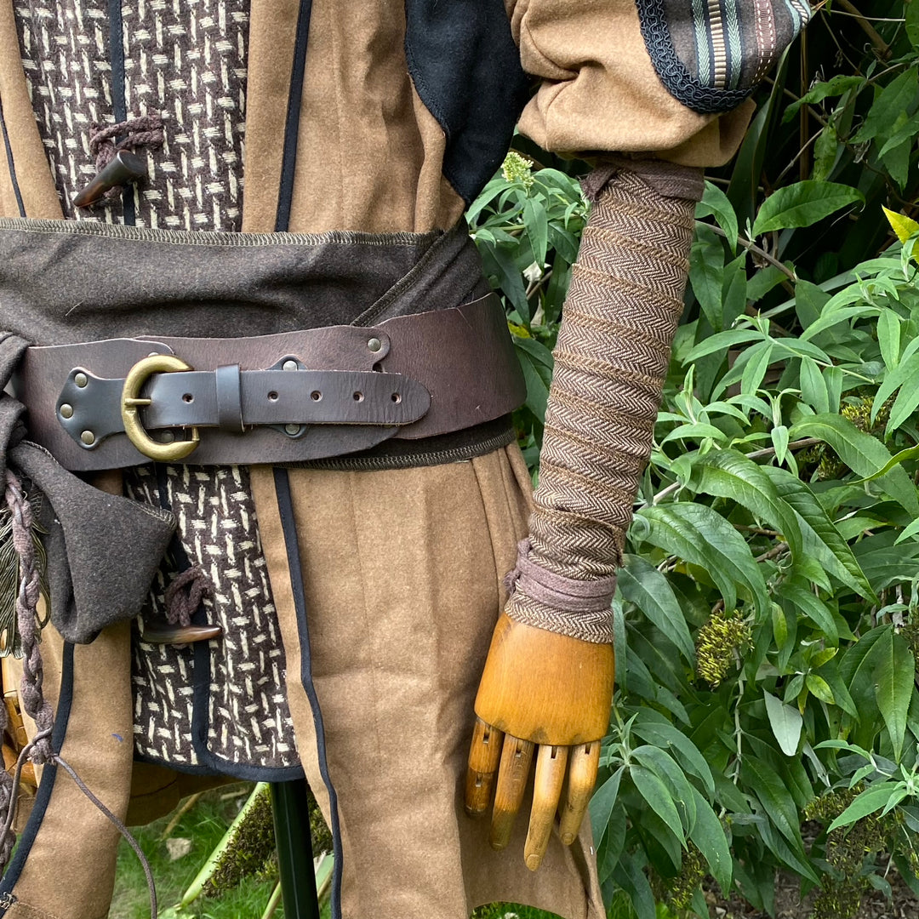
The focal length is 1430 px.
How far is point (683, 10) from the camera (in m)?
0.98
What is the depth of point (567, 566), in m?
1.05
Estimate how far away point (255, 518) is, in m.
1.06
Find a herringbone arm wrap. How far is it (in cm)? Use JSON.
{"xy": [605, 399], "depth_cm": 104.1}
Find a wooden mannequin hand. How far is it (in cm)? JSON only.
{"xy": [539, 722], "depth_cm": 104.8}
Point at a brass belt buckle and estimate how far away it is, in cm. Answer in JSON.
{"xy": [138, 402], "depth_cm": 101.4}
